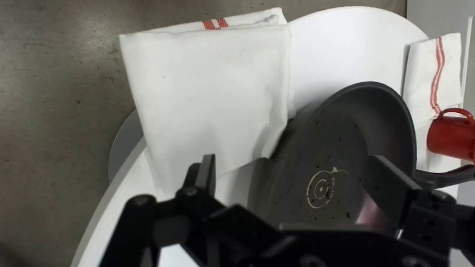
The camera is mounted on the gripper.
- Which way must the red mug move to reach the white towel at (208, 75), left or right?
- left
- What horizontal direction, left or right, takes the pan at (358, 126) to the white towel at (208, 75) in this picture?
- left
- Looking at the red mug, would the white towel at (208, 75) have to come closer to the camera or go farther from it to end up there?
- farther
